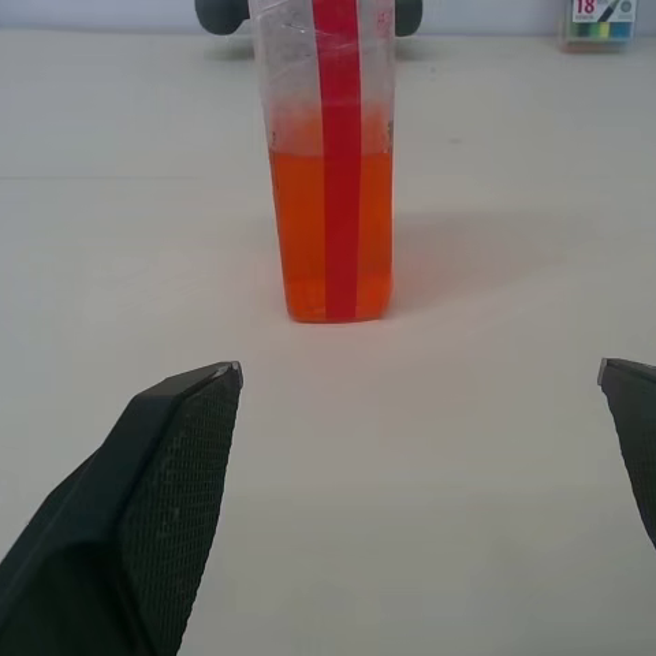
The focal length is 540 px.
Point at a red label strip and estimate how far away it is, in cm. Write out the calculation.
Location: (338, 37)
Edge pixels: (323, 160), (359, 159)
Span in the image = sqrt((359 - 323)^2 + (160 - 159)^2) = 36 px
Actual span: about 1.2 cm
Distance = focal length * actual span / span in the image = 540 * 1.2 / 36 = 18.0 cm
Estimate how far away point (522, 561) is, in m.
0.116
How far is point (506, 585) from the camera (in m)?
0.112
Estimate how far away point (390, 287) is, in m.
0.216
